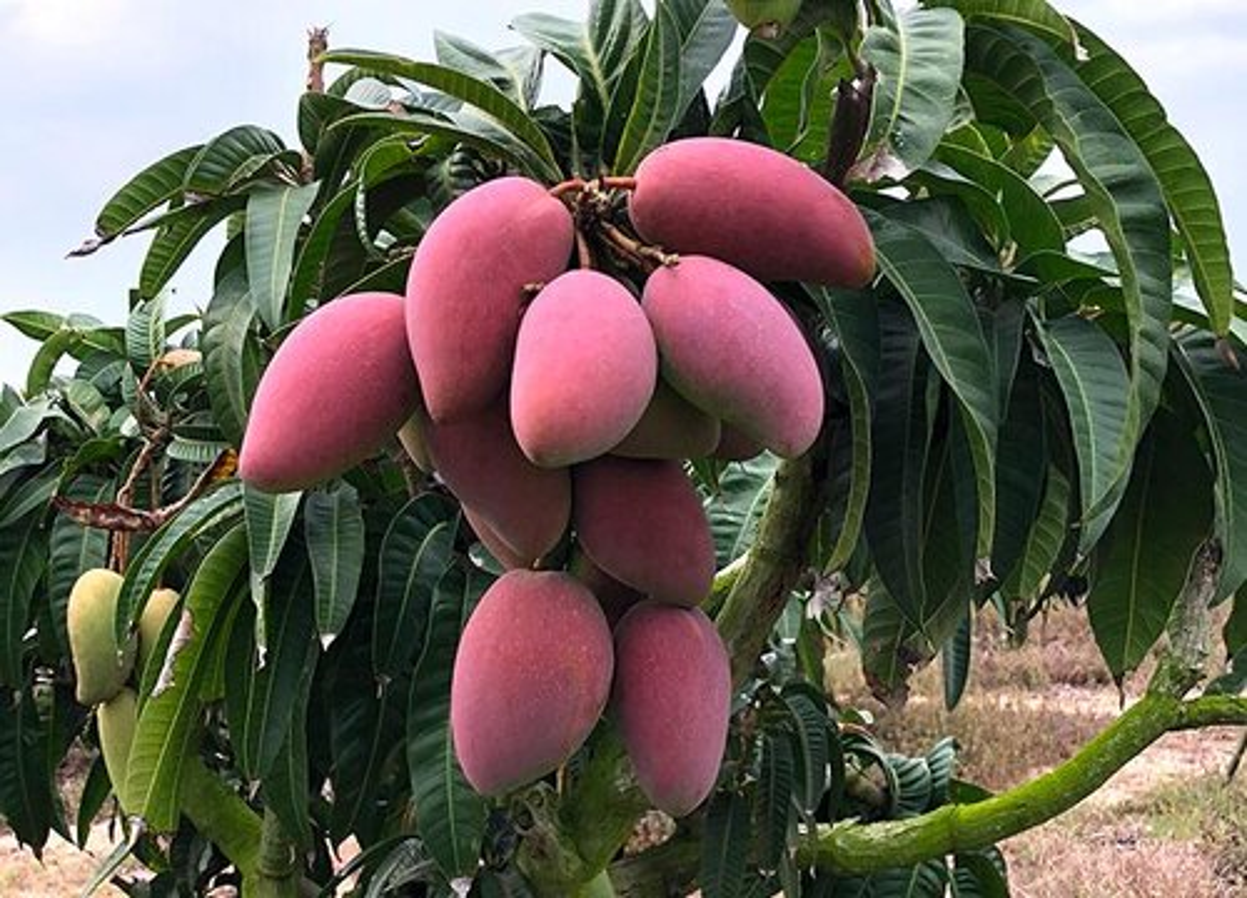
### Which of these is bigger in the real scene: the mango leaf @ (1111, 205) or the green unripe mango @ (98, 637)?
mango leaf

### From where this photo was taken, how far away is the ripening mango @ (480, 290)? Give it in m. Round it. Just the number.
1.2

### Ignore everything else; how wide is the cluster of mangoes @ (579, 432)? Give it in m. Round it. Just the number.
0.3

### In terms of depth, which comes first from the camera: the green unripe mango @ (98, 637) or the mango leaf @ (1111, 205)?
mango leaf

### How much distance separates the camera from the cluster of mangoes @ (579, 432)? Give it in m. Round it. Just the number.
1.2

